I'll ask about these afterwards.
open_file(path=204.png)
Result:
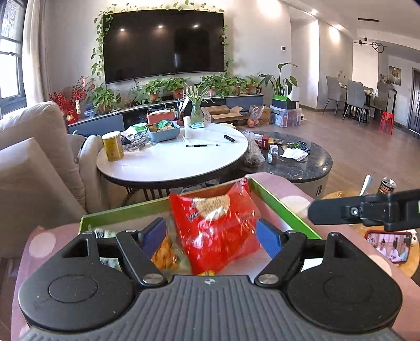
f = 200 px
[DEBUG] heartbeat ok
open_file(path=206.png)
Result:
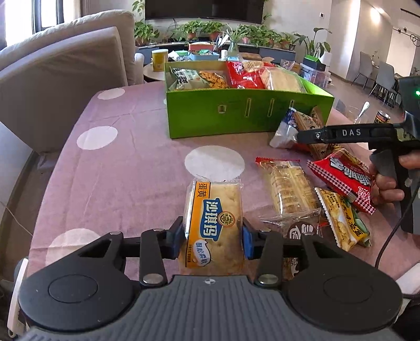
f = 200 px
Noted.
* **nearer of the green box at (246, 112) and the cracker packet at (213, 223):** The cracker packet.
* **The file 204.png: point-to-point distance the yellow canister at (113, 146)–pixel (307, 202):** 765 millimetres.
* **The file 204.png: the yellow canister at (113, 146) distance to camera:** 775 millimetres.
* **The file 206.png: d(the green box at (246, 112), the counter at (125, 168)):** 173 millimetres.
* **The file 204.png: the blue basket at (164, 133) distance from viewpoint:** 948 millimetres.
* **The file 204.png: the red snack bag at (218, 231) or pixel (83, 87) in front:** The red snack bag at (218, 231).
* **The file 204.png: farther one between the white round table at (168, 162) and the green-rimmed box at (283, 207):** The white round table.
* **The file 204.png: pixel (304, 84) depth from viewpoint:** 3499 millimetres.
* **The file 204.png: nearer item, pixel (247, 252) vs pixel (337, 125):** Pixel (247, 252).
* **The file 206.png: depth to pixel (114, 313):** 41 millimetres.
